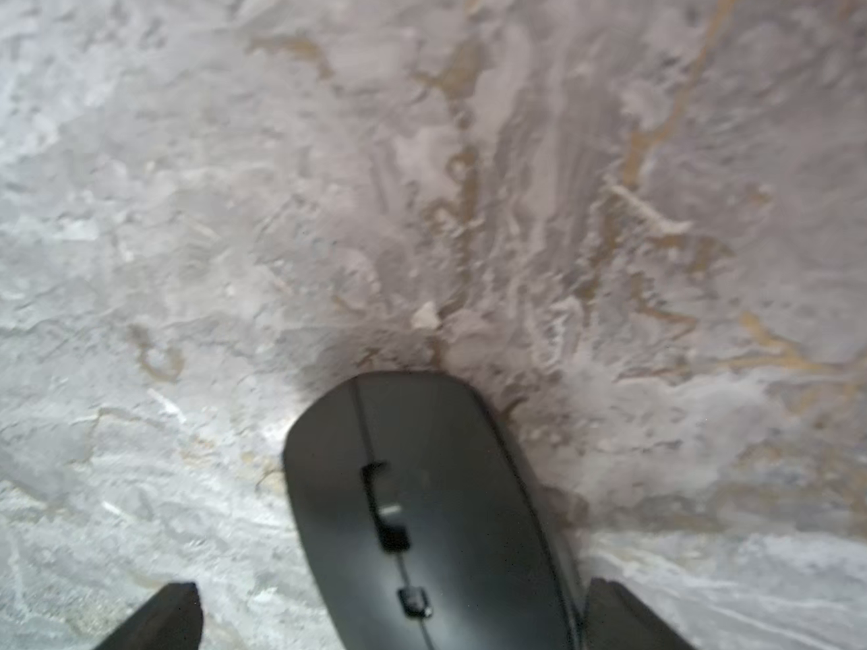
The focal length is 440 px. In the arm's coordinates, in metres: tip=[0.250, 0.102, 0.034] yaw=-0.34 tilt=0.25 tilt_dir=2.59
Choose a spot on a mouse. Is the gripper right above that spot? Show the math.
Mouse: pixel (441, 563)
Where the gripper would land: (398, 605)
Error right in the picture ≈ 0.008 m
Error up in the picture ≈ 0.013 m
Picture right, in the arm's axes = (cos(yaw), sin(yaw)) = (cos(-0.34), sin(-0.34)) = (0.943, -0.333)
Picture up, in the arm's axes = (-sin(yaw), cos(yaw)) = (0.333, 0.943)
Move = error right * picture right + error up * picture up = 0.008 * (0.943, -0.333) + 0.013 * (0.333, 0.943) = (0.012, 0.010) m
Goal = tip + move = (0.250, 0.102) + (0.012, 0.010) = (0.262, 0.112) m
Distance to move = sqrt(0.012^2 + 0.010^2) = 0.016 m
Lined up (within 0.02 m)? 0.016 < 0.02, so yes
